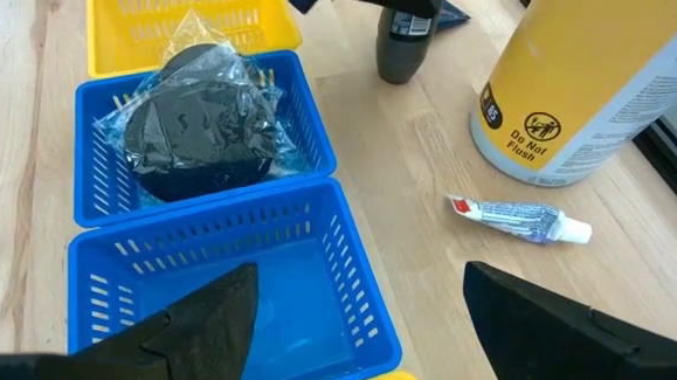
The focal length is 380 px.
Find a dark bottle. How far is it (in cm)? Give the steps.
Location: (406, 29)
Edge pixels: (376, 45), (427, 48)
Apparent size = √((427 − 376)² + (48 − 45)²) = 51 px
Physical size ≈ 4.3 cm
Distance = focal length × physical size / apparent size = 380 × 4.3 / 51 = 32.0 cm
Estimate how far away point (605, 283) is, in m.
0.266
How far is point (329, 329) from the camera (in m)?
0.241
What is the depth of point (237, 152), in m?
0.243
